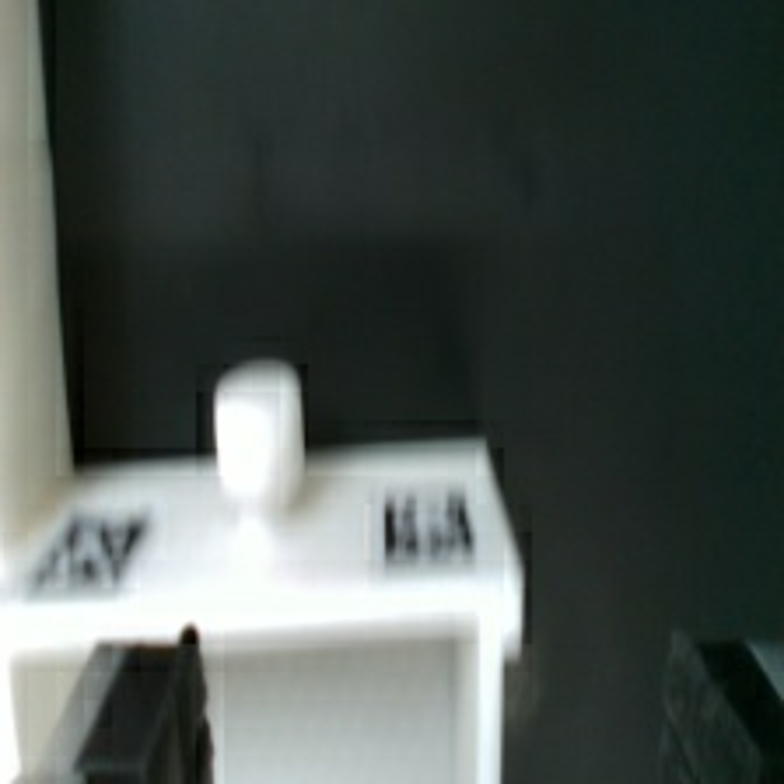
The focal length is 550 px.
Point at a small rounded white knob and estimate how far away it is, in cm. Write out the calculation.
Position in the image: (257, 439)
Endpoints: (215, 435), (302, 435)
Size in pixels = 302 − 215 = 87 px
Physical size ≈ 1.9 cm
Distance from the camera = focal length × physical size / size in pixels = 550 × 1.9 / 87 = 12.0 cm
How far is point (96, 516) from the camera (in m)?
0.14
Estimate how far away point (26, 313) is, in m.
0.13
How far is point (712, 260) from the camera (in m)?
0.15
